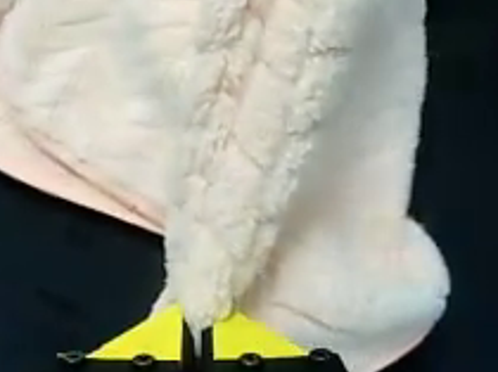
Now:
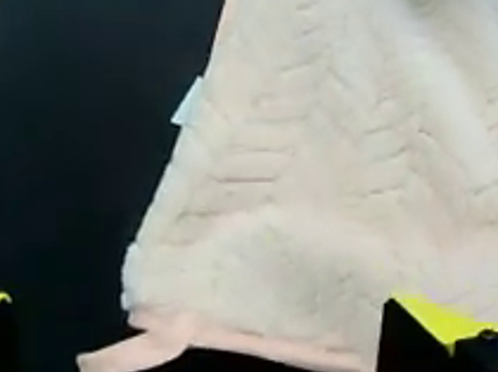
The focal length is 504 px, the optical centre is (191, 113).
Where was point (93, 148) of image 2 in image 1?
out of view
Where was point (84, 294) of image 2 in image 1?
out of view
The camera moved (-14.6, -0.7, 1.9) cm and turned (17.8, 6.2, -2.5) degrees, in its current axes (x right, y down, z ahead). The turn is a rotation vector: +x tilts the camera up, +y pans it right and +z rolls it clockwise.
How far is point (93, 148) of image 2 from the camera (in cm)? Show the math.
Same point in image 1: out of view, so can't triangulate
Estimated depth ≈ 25.3 cm
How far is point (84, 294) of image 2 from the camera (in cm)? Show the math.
Same point in image 1: out of view, so can't triangulate
Estimated depth ≈ 21.4 cm
